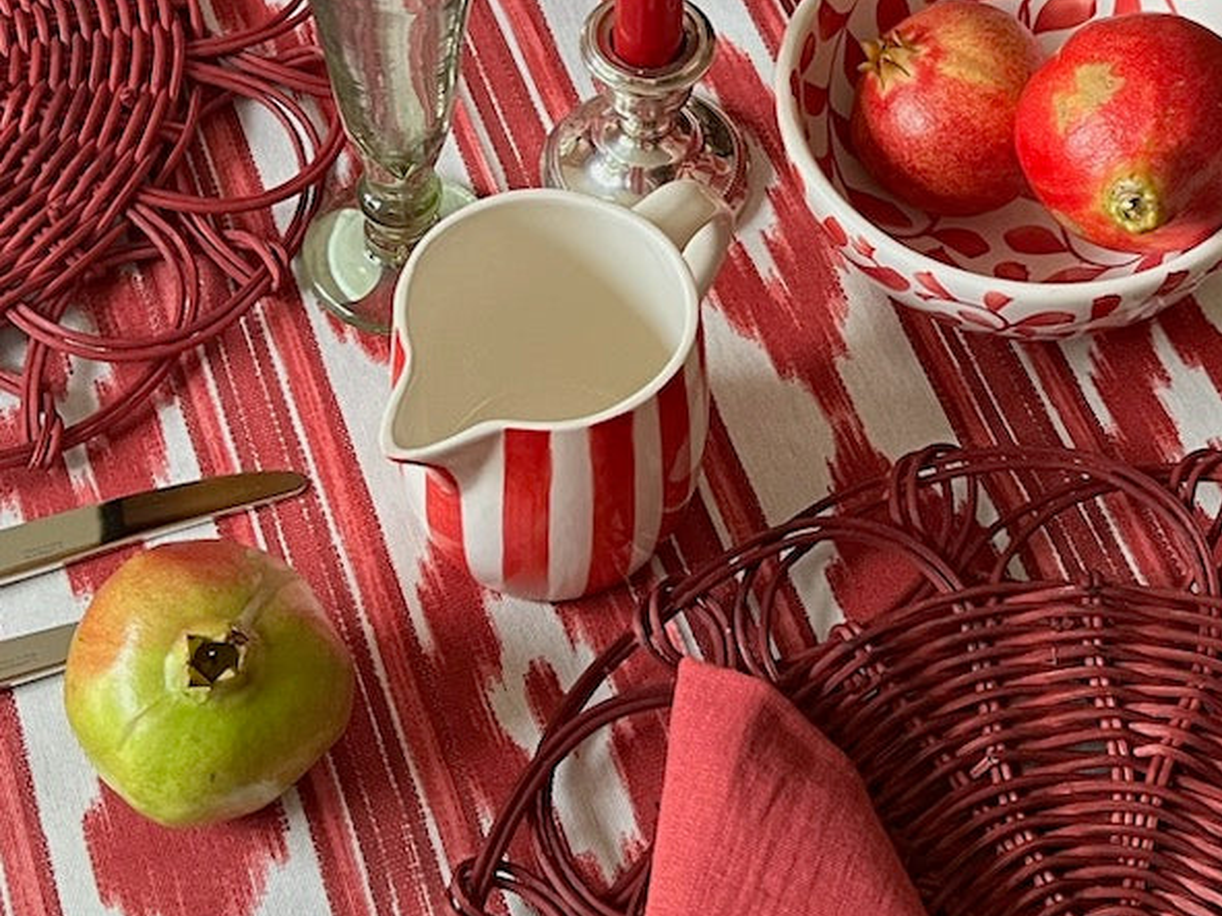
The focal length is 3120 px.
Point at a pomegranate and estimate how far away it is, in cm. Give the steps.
Location: (205, 681)
Opposite edges: (108, 784), (302, 579)
Span in the image = sqrt((302 - 108)^2 + (784 - 579)^2) = 282 px
Real span: about 7.8 cm
Distance from the camera = focal length * real span / span in the image = 3120 * 7.8 / 282 = 86.3 cm
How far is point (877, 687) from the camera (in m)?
0.879
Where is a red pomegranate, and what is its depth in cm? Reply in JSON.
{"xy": [1142, 133], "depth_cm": 94.1}
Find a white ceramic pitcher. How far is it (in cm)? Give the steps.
Location: (557, 383)
Opposite edges: (507, 590), (598, 201)
Span in the image = sqrt((598 - 507)^2 + (590 - 201)^2) = 400 px
Real span: about 11.6 cm
Distance from the camera = focal length * real span / span in the image = 3120 * 11.6 / 400 = 90.5 cm
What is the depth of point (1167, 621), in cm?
89.6
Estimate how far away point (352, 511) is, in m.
0.951
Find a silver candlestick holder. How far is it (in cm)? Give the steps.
Location: (646, 123)
Opposite edges: (571, 112), (745, 145)
Span in the image = sqrt((745 - 571)^2 + (145 - 112)^2) = 177 px
Real span: about 5.8 cm
Distance from the camera = focal length * real span / span in the image = 3120 * 5.8 / 177 = 102.2 cm
